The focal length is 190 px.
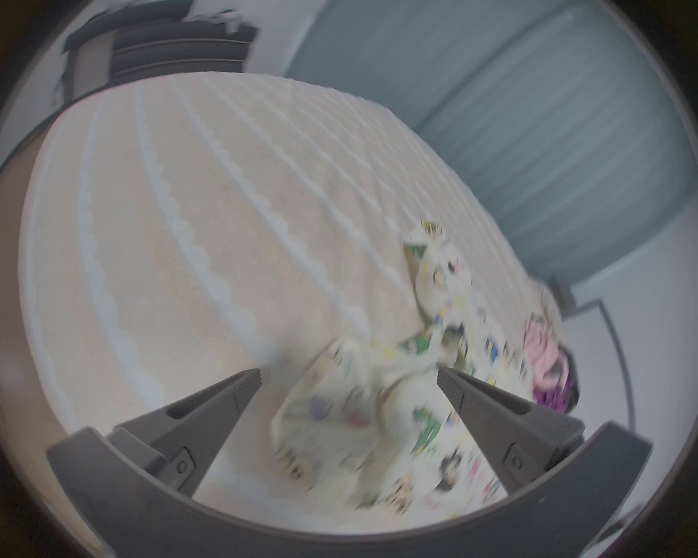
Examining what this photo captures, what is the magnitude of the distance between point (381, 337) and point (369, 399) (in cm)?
5.9

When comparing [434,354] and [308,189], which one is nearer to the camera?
[434,354]

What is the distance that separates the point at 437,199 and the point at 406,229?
261mm

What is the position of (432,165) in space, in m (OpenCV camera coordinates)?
(0.334, -0.455, 0.643)

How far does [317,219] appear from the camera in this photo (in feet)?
0.65

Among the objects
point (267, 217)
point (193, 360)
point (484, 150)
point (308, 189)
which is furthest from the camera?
point (484, 150)

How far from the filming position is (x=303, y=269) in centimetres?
16.3

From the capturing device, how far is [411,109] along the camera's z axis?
1.02 m

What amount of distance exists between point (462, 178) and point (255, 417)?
5.198 ft

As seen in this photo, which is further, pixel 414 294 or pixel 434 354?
pixel 414 294

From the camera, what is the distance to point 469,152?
1003 mm

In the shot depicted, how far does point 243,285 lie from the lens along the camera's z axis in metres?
0.13

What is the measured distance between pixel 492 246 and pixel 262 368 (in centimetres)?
79.5

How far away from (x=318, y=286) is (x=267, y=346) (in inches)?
2.60

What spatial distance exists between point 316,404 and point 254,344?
6.0 centimetres

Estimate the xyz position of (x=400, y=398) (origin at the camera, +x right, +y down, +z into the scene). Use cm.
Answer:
(4.3, 9.9, 13.8)

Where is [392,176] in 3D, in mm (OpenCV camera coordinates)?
(92, -214, 357)

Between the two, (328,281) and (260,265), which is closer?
(260,265)

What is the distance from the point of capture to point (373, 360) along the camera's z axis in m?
0.16

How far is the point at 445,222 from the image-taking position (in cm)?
40.0

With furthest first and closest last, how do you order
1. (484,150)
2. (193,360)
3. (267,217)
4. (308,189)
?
(484,150) → (308,189) → (267,217) → (193,360)

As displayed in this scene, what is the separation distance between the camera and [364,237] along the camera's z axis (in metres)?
0.22

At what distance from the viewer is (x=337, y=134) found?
1.085ft
